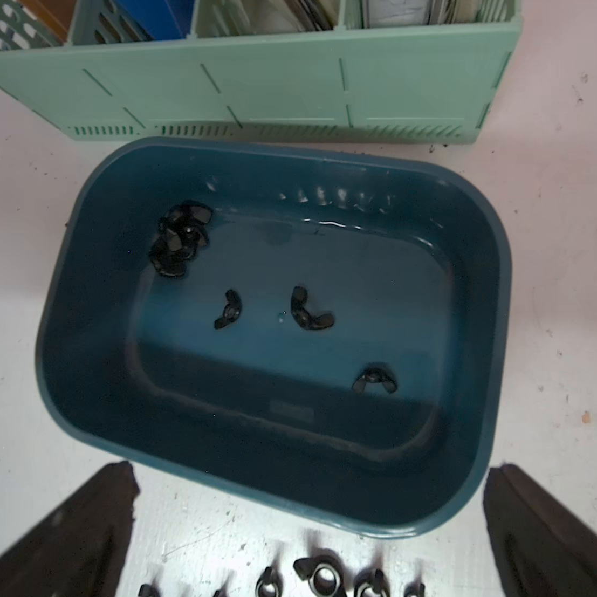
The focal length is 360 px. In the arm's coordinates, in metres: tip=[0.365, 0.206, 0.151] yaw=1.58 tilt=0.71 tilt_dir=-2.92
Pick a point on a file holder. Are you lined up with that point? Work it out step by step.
File holder: pixel (266, 91)
Going straight down, the gripper lands at: (358, 419)
Gap right in the picture ≈ -0.049 m
Gap up in the picture ≈ 0.186 m
Picture right, in the arm's axes = (cos(yaw), sin(yaw)) = (cos(1.58), sin(1.58)) = (-0.009, 1.000)
Picture up, in the arm's axes = (-sin(yaw), cos(yaw)) = (-1.000, -0.009)
Move = gap right * picture right + gap up * picture up = -0.049 * (-0.009, 1.000) + 0.186 * (-1.000, -0.009) = (-0.186, -0.051) m
Goal = tip + move = (0.365, 0.206) + (-0.186, -0.051) = (0.179, 0.155) m
Length of the move = sqrt((-0.186)^2 + (-0.051)^2) = 0.193 m
Lined up (within 0.02 m)? 0.193 >= 0.02, so no
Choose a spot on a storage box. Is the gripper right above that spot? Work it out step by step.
Storage box: pixel (502, 314)
Going straight down, the gripper lands at: (358, 419)
Gap right in the picture ≈ 0.071 m
Gap up in the picture ≈ 0.051 m
Picture right, in the arm's axes = (cos(yaw), sin(yaw)) = (cos(1.58), sin(1.58)) = (-0.009, 1.000)
Picture up, in the arm's axes = (-sin(yaw), cos(yaw)) = (-1.000, -0.009)
Move = gap right * picture right + gap up * picture up = 0.071 * (-0.009, 1.000) + 0.051 * (-1.000, -0.009) = (-0.052, 0.071) m
Goal = tip + move = (0.365, 0.206) + (-0.052, 0.071) = (0.313, 0.277) m
Length of the move = sqrt((-0.052)^2 + 0.071^2) = 0.088 m
Lined up (within 0.02 m)? 0.088 >= 0.02, so no
